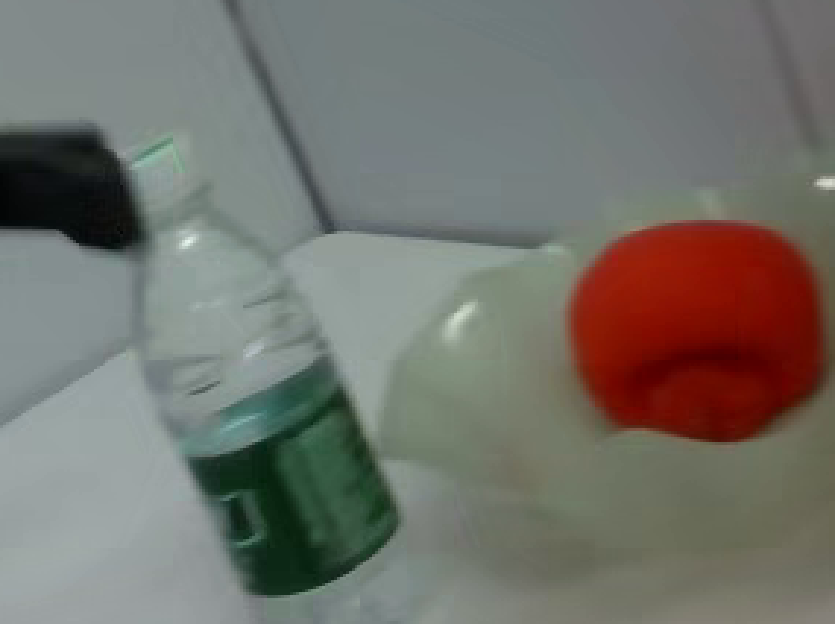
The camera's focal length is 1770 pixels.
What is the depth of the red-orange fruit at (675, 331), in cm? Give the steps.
Physical span ≈ 8.4 cm
Endpoints: (569, 331), (824, 331)
Span in pixels = 824 - 569 = 255 px
Depth = focal length * physical span / span in pixels = 1770 * 8.4 / 255 = 58.3 cm
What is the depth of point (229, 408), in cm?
56.9
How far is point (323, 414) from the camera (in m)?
0.574
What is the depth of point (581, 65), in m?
0.787
